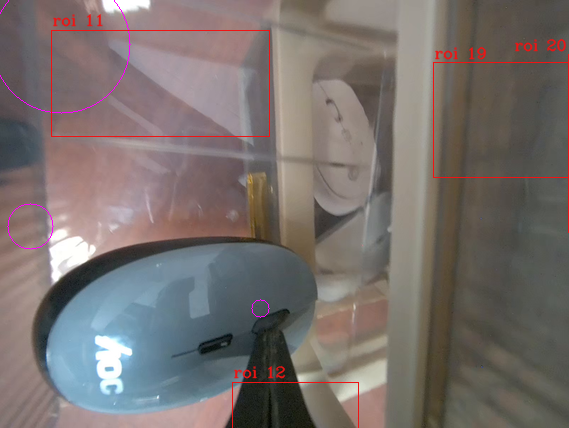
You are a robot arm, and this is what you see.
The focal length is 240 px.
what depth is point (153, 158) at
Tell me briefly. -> In this image, the depth of point (153, 158) is roughly 0.168 metres.
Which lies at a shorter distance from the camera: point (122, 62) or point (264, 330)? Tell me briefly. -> Looking at point (122, 62) and point (264, 330), what sits nearer the lens is point (264, 330).
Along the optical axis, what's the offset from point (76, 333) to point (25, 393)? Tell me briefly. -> The distance from the camera to point (25, 393) exceeds that to point (76, 333) by 0.092 metres.
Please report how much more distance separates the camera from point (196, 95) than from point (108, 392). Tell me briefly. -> Compared with point (108, 392), point (196, 95) is farther from the lens by 0.098 metres.
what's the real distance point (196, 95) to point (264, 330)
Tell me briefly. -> Point (264, 330) lies at a distance from point (196, 95) of about 0.156 metres.
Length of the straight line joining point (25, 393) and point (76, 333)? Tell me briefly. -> Measured in 3D, the distance from point (25, 393) to point (76, 333) is 0.173 metres.
